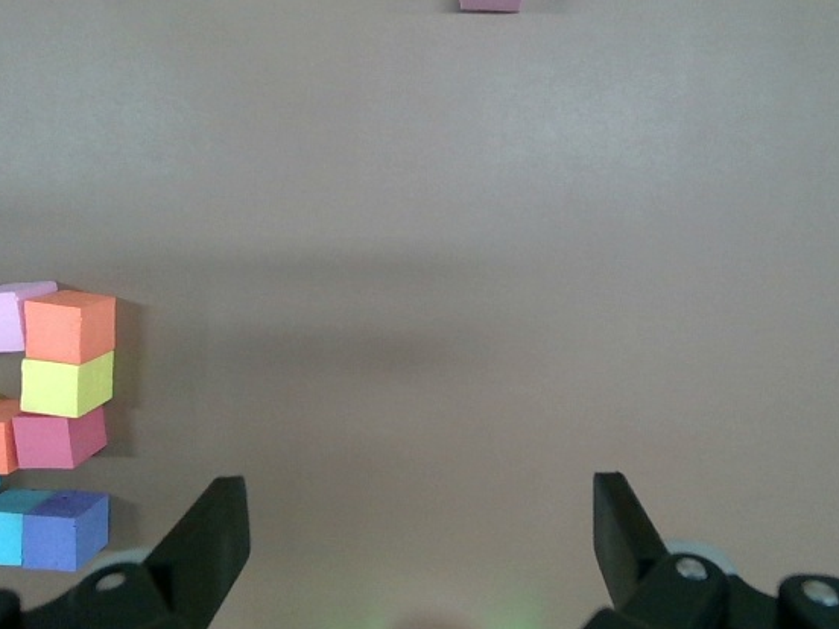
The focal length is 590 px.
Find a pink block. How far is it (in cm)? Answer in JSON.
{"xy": [50, 441], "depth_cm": 62.2}
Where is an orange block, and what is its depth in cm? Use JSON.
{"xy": [70, 325], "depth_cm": 59.9}
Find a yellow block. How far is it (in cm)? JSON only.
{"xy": [56, 388], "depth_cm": 61.1}
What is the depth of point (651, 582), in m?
0.104
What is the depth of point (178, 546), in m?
0.116
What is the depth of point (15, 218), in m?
0.651
